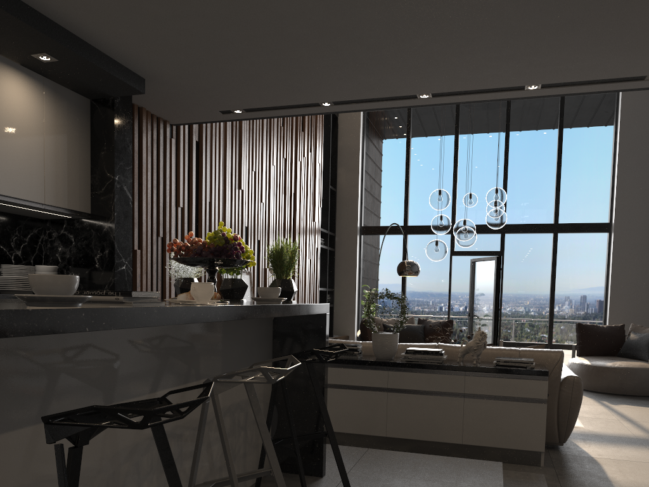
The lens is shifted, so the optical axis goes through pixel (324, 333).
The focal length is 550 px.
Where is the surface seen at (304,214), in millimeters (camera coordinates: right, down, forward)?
(-293, -1760, 8151)

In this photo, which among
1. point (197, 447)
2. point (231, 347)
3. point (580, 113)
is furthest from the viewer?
point (580, 113)

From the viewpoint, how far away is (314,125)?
27.6ft

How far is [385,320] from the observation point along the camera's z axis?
29.0 ft

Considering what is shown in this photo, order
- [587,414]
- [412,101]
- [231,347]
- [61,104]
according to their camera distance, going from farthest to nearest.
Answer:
[587,414] → [412,101] → [61,104] → [231,347]

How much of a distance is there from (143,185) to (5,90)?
1263 millimetres

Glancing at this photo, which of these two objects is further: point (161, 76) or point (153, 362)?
point (161, 76)

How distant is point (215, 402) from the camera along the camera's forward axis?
1687mm

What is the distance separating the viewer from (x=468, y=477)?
2.97m

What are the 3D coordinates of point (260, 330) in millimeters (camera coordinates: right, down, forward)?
(-320, -19, 2791)

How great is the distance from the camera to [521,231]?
9593 millimetres

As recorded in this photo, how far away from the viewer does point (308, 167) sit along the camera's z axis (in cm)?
824

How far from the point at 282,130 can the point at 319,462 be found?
543 cm

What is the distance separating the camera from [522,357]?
4.38 metres

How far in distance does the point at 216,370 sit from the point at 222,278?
3.50 m

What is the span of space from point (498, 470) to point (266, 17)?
2749 mm

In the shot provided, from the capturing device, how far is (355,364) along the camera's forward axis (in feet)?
14.2

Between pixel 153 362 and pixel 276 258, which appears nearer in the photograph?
pixel 153 362

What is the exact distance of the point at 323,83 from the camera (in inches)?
150

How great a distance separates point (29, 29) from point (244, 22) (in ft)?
3.68

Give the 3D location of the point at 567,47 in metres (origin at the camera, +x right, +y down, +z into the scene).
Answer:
(1.39, -1.64, 3.18)

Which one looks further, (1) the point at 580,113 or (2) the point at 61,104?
(1) the point at 580,113

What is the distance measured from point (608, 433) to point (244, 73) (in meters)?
4.32
